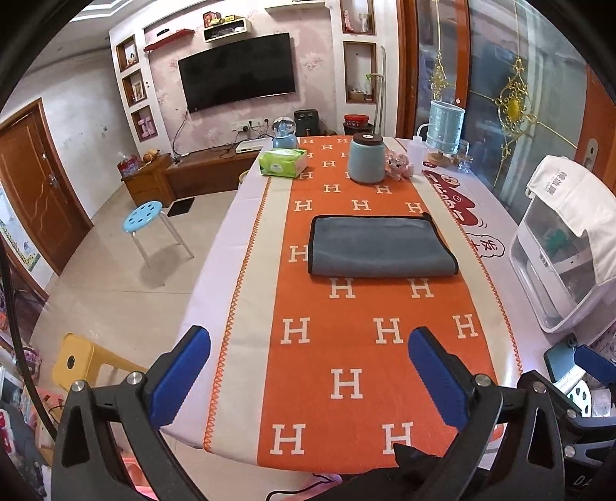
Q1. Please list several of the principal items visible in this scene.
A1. Table, tablecloth, folded grey cloth, television, stools, tissue pack, lidded canister, door, shelves

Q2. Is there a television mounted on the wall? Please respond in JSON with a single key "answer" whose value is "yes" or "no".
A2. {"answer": "yes"}

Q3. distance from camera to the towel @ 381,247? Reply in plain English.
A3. Approximately 46.6cm.

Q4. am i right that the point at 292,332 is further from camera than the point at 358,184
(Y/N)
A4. N

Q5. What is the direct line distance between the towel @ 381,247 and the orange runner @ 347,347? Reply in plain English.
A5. My estimate is 22.1cm.

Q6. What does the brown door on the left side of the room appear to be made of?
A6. The door appears to be made of wood.

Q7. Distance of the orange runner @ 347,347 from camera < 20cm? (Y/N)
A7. N

